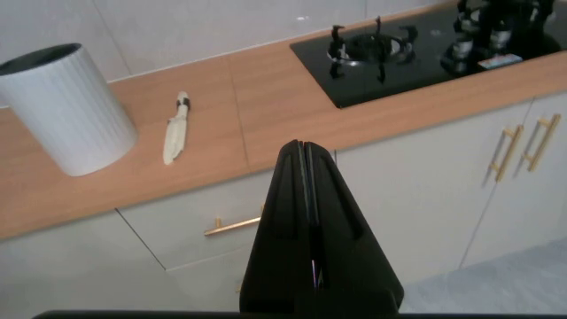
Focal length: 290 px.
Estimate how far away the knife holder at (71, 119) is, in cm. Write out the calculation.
Physical size ≈ 22.6 cm
Edges: (30, 53), (101, 167)
Size in the image = √((101 − 30)² + (167 − 53)²) = 134 px
Depth = focal length × physical size ÷ size in the image = 290 × 22.6 ÷ 134 = 48.9 cm
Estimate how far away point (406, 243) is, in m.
0.73
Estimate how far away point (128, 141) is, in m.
0.55
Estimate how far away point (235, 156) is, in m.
0.47
